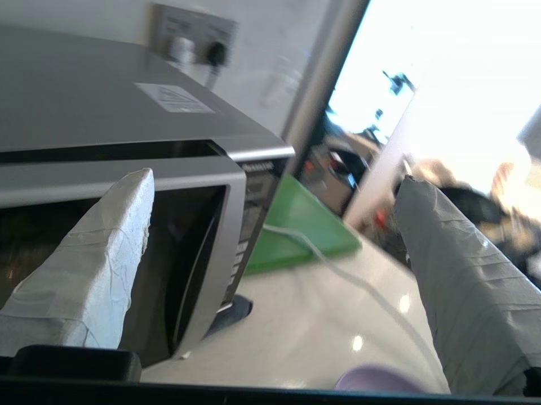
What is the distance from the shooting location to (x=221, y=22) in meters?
0.680

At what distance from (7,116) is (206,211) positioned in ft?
0.564

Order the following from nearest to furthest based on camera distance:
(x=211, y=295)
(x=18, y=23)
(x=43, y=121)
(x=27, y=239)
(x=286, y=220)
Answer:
(x=27, y=239)
(x=43, y=121)
(x=211, y=295)
(x=18, y=23)
(x=286, y=220)

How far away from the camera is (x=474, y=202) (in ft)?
4.193

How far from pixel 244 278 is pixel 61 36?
0.468 meters

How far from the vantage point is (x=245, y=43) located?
747mm

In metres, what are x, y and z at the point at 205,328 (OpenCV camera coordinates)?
(-0.078, 0.150, 0.427)

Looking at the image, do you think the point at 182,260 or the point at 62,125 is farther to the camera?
the point at 182,260

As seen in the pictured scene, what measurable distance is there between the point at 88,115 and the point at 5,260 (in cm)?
14.6

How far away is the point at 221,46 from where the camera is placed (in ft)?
2.301

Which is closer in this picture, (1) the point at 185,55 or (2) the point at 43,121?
(2) the point at 43,121

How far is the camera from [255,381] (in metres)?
0.476

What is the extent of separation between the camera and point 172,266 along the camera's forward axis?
334mm

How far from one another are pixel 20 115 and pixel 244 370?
401 millimetres

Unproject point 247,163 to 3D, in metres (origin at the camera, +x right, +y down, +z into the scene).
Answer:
(-0.023, -0.037, 0.346)

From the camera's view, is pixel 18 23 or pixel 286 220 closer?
pixel 18 23

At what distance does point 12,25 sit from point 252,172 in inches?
15.61

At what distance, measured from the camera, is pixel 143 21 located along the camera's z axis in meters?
0.573

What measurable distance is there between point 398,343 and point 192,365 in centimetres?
36.5

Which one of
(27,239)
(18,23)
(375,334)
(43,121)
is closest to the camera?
(27,239)

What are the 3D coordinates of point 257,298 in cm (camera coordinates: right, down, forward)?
(-2.4, 16.2, 61.1)

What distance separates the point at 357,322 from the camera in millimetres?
647

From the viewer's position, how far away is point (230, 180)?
0.298m
